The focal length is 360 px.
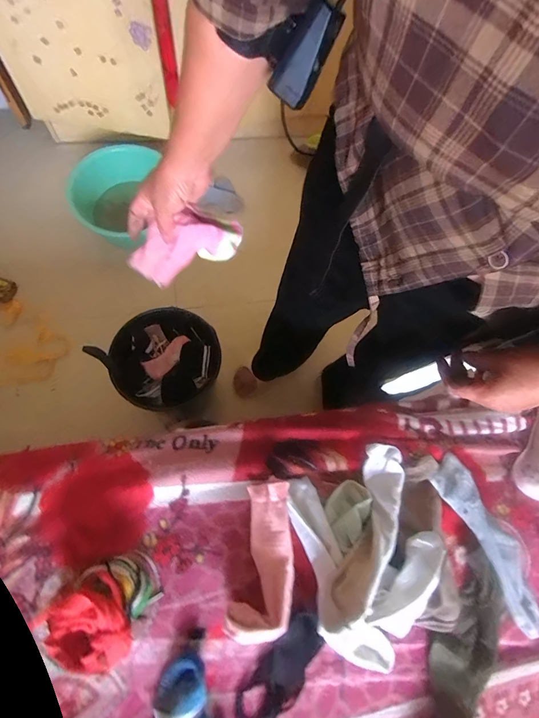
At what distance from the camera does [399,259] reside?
316 millimetres

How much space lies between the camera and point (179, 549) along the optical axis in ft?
1.624

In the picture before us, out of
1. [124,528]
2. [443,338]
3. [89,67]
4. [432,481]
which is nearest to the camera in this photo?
[124,528]

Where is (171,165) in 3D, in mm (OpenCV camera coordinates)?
(-105, -208, 390)

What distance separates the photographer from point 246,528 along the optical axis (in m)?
0.521

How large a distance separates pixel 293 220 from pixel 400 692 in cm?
115.7

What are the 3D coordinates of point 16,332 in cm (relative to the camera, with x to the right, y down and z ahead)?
(-78.4, -8.2, 112.6)

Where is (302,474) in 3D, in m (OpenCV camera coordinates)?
(0.051, 0.178, 0.559)

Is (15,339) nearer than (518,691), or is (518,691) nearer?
(518,691)

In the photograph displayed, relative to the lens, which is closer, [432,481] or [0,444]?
[432,481]

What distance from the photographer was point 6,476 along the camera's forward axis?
20.44 inches

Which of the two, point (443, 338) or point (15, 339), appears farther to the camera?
point (15, 339)

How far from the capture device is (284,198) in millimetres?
1183

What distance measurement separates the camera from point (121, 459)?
1.793 ft

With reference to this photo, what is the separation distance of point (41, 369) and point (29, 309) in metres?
0.239

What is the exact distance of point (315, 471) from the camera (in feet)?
1.814

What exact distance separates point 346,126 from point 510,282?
0.182 metres

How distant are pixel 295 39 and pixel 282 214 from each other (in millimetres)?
949

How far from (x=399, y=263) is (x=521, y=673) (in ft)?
1.979

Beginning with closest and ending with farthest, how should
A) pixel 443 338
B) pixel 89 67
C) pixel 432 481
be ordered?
pixel 432 481, pixel 443 338, pixel 89 67

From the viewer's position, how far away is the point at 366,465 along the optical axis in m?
0.548

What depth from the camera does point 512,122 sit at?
0.135m

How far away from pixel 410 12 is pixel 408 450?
55.1cm
